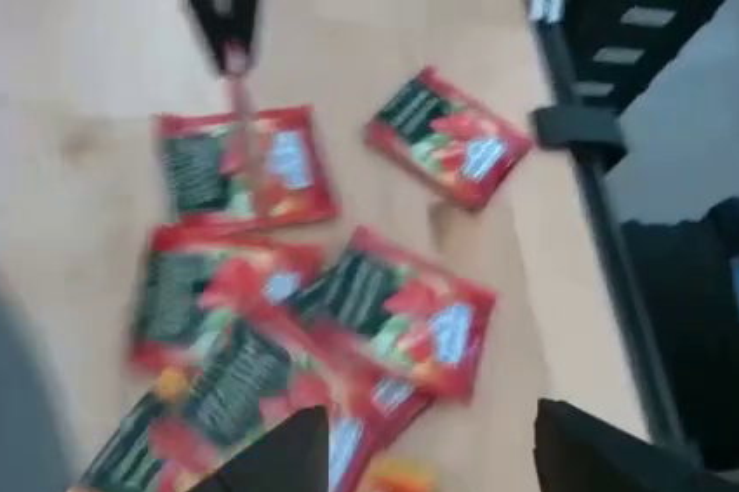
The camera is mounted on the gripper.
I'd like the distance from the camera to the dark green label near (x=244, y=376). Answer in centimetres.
about 22.4 centimetres
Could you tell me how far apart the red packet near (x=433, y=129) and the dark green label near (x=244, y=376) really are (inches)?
about 6.6 inches
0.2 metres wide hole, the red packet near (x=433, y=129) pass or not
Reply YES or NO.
YES
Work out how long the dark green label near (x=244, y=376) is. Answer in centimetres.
about 4.5 centimetres
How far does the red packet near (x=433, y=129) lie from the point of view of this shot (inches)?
about 11.8 inches
